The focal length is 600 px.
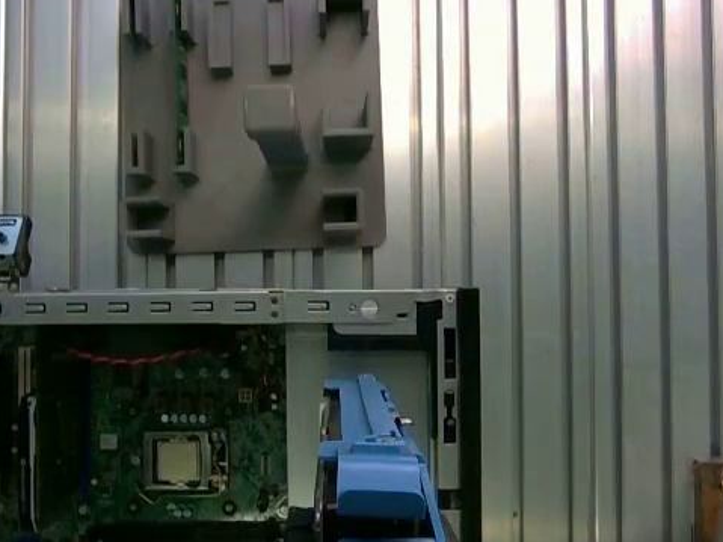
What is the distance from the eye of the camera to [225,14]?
0.472 metres

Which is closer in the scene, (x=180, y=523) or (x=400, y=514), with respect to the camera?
(x=400, y=514)

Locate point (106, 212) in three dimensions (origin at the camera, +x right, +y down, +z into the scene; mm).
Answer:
(-206, -48, 473)

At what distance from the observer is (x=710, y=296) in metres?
0.491

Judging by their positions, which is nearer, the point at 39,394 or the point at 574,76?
the point at 39,394

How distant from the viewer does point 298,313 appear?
306 millimetres

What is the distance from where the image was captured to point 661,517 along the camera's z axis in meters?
0.482

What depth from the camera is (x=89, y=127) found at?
0.475 m

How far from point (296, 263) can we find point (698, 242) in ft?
1.065

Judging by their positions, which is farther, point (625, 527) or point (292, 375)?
point (625, 527)

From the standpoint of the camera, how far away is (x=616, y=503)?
0.481 meters

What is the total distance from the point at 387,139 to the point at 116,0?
24.9cm

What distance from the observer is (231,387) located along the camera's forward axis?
45.4 cm

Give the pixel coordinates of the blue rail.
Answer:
[370,514]

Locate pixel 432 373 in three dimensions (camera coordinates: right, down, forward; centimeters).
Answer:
(3.7, 5.4, 31.5)

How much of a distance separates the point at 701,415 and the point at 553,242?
0.183 metres

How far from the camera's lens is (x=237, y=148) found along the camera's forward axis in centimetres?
47.4

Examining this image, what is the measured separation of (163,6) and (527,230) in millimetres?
342
